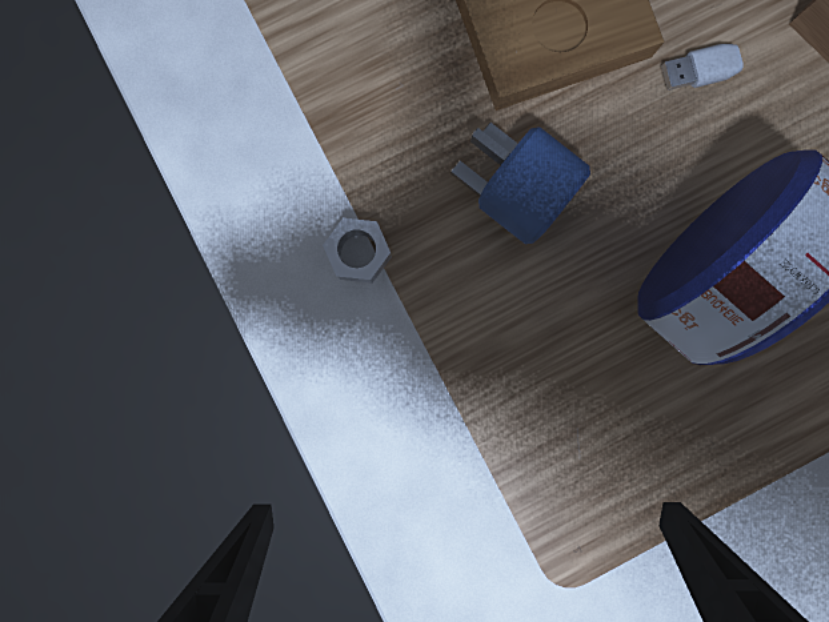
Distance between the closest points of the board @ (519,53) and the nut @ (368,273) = 3.0 inches
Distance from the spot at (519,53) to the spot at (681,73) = 3.0 inches
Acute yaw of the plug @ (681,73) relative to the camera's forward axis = 79°
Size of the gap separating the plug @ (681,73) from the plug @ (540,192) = 2.4 inches
